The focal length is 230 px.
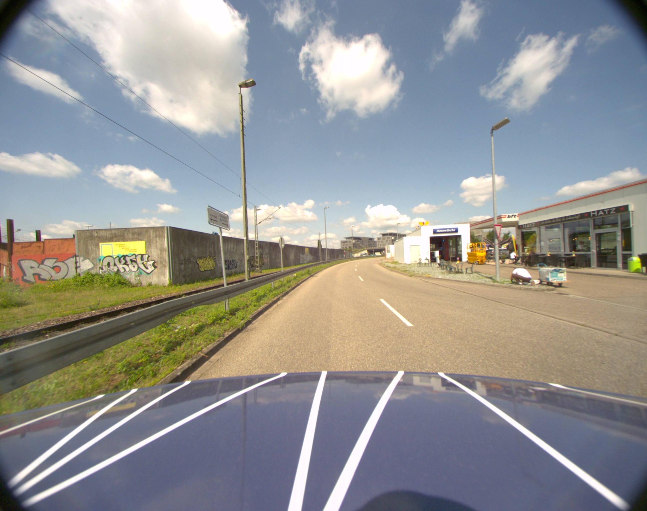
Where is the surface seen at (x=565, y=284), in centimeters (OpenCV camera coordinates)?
(947, 105, 894)

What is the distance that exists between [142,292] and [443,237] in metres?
33.6

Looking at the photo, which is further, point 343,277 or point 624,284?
point 343,277

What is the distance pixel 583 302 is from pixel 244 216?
1305 cm

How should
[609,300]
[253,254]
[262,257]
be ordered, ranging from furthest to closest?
[262,257] > [253,254] > [609,300]

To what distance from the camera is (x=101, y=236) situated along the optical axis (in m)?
15.0

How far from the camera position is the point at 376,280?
13693 mm

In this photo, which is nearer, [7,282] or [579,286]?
[579,286]

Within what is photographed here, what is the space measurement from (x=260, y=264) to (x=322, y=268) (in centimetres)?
719

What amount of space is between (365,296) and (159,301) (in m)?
9.23

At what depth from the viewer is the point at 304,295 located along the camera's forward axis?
967cm

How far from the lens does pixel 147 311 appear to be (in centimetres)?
871

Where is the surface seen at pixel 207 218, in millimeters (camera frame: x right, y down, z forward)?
(-2752, -925, 5314)

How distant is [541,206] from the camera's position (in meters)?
17.0

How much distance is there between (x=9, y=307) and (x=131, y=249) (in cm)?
661

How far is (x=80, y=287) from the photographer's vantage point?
553 inches

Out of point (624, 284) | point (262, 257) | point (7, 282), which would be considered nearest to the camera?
point (624, 284)

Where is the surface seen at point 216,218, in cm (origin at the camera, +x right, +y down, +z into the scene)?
(-266, -96, 555)

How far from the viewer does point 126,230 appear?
14959 mm

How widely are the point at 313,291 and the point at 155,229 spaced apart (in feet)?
39.2

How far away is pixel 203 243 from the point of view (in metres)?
19.0

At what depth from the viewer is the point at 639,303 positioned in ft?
21.6
